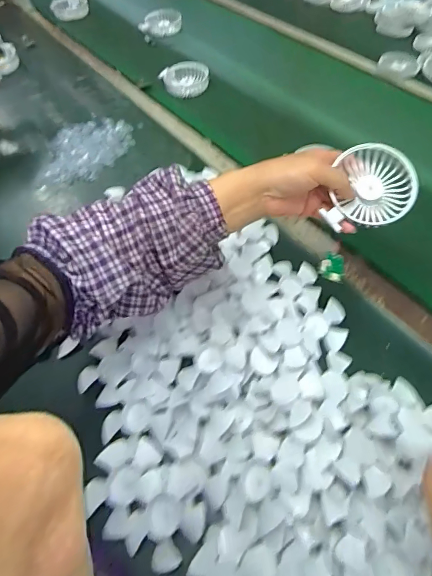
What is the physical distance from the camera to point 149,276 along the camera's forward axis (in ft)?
1.371

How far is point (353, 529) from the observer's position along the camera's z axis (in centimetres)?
37.1

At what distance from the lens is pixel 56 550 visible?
0.084 m

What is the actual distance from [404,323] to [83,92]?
0.771m

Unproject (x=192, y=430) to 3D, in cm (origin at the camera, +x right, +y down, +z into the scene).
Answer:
(-1.8, 12.8, 45.4)

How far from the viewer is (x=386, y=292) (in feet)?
1.680

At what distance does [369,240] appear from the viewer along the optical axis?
1.813 ft

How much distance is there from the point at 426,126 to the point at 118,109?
0.605 meters

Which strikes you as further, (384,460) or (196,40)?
(196,40)

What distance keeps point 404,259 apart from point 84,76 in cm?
75.8

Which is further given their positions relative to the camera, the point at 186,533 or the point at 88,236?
the point at 186,533

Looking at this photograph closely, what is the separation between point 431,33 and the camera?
83.0 cm

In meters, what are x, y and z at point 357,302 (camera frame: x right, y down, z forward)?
(0.178, 0.013, 0.506)

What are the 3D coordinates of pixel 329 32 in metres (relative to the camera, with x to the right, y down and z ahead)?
(0.308, -0.701, 0.941)

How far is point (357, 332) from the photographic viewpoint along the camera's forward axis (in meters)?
0.491

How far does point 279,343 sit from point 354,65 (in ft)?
2.288

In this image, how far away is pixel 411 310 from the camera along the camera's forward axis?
49.8cm

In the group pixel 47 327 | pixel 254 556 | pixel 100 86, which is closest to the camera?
pixel 47 327

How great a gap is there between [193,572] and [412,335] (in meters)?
0.306

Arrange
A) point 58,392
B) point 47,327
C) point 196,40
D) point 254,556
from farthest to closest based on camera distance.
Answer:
point 196,40
point 58,392
point 254,556
point 47,327

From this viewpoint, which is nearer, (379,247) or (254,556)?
(254,556)

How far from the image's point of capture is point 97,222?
380 mm

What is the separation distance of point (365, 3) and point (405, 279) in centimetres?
89.2
